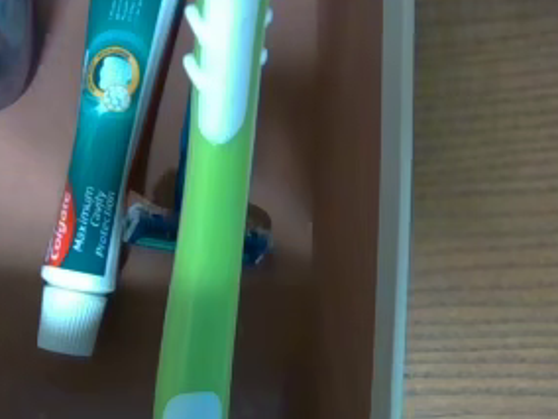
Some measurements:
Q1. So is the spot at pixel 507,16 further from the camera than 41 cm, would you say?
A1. No.

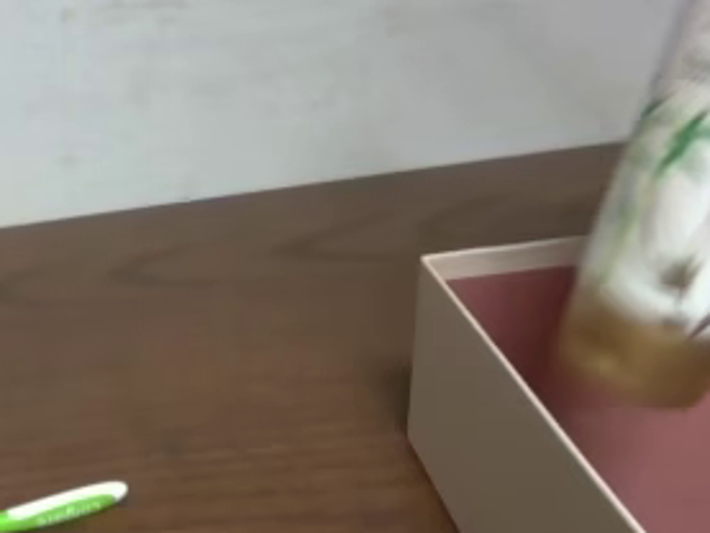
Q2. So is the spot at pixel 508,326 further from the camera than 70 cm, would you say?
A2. No.

